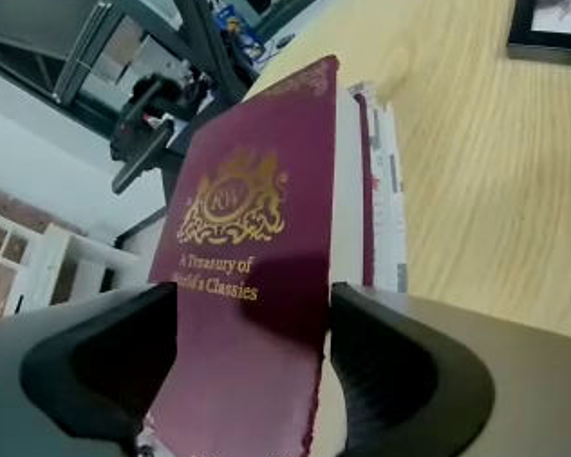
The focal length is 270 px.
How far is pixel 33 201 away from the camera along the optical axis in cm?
181.1

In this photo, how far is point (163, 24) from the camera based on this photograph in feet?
3.117

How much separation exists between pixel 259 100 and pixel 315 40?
0.189m

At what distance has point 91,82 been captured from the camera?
142.7cm

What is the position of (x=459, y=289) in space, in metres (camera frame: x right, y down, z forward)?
(0.093, 0.037, 0.140)

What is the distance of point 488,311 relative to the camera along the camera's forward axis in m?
0.127

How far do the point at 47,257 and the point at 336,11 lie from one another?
218.5cm

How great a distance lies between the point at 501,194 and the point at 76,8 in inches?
74.52

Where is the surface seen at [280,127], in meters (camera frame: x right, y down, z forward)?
(-0.002, -0.060, 0.155)

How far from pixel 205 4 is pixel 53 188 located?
199.3 cm

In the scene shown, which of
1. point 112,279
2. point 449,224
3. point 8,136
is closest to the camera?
point 449,224

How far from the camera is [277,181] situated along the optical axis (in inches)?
5.67

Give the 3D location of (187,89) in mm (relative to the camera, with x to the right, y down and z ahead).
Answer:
(-550, -755, 1313)

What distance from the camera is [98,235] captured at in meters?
2.278

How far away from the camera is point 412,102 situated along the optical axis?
0.600 feet

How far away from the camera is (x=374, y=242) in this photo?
0.148 m

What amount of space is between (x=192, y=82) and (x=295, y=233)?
149.8 centimetres

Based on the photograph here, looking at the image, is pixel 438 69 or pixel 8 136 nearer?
pixel 438 69

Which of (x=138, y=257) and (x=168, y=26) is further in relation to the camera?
(x=138, y=257)

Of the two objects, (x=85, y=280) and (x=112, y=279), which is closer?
(x=85, y=280)

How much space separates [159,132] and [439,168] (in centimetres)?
60.3

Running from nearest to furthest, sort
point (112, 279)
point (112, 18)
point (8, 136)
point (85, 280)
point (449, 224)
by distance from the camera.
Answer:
1. point (449, 224)
2. point (112, 18)
3. point (8, 136)
4. point (85, 280)
5. point (112, 279)

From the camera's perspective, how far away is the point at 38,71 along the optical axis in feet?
3.709
